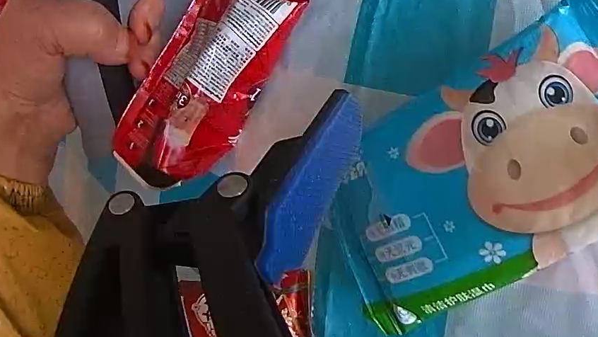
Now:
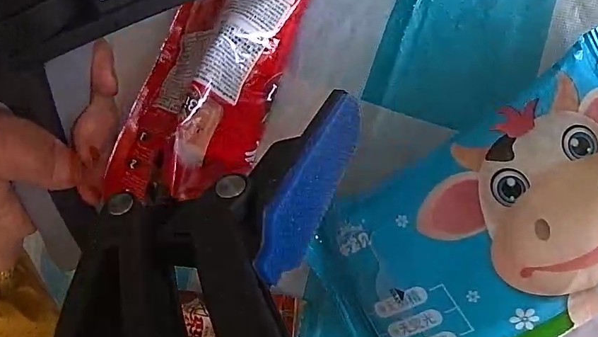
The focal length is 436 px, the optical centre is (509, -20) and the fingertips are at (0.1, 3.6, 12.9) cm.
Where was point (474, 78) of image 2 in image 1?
[436, 49]
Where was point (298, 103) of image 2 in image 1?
[291, 95]
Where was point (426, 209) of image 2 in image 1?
[414, 143]
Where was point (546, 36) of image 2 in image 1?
[495, 4]
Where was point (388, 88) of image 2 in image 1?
[365, 71]
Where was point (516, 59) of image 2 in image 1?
[470, 29]
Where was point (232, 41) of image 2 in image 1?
[223, 49]
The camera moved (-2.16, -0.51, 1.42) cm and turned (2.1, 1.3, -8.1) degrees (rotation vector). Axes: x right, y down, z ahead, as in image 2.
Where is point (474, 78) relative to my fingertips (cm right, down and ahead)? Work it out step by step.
Match in image 1: (436, 49)
Lens distortion: small
With the camera's turn undone = (436, 49) rotated by (-2.1, -1.3, 8.1) degrees = (415, 54)
Disparity in x = 415 − 474 = -59 px
Pixels from centre = 415 − 509 = -94 px
Depth = (focal length × move right − pixels from centre × move ahead) ÷ disparity = (436 × (-2.16) − (-94) × 1.42) ÷ (-59) = (-941.76 − (-133.48)) ÷ (-59) = -808.28 ÷ (-59) = 13.7 cm
Right of the camera = (x − centre x) × depth ÷ focal length = (474 − 509) × 13.7 ÷ 436 = -1.1 cm
Down from the camera = (y − centre y) × depth ÷ focal length = (78 − (-20)) × 13.7 ÷ 436 = 3.1 cm
Offset = (right, down, depth) − fingertips = (-1.1, 3.1, 13.7) − (0.1, 3.6, 12.9) = (-1.2, -0.5, 0.8) cm
Between the fingers? maybe
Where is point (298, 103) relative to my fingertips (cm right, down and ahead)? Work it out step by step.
Match in image 1: (291, 95)
Lens distortion: too large to triangulate
Depth by eye ≈ 14.0 cm
Right of the camera ≈ -7.6 cm
Down from the camera ≈ 4.4 cm
Offset = (right, down, depth) − fingertips = (-7.6, 4.4, 14.0) − (0.1, 3.6, 12.9) = (-7.7, 0.8, 1.1) cm
Between the fingers? no
